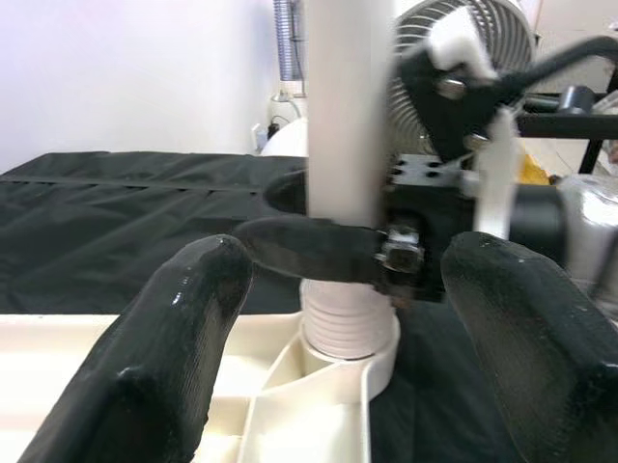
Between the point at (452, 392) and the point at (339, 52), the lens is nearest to the point at (339, 52).
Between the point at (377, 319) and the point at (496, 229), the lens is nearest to the point at (496, 229).
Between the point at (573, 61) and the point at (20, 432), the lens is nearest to the point at (573, 61).
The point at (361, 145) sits 0.14 meters from the camera.
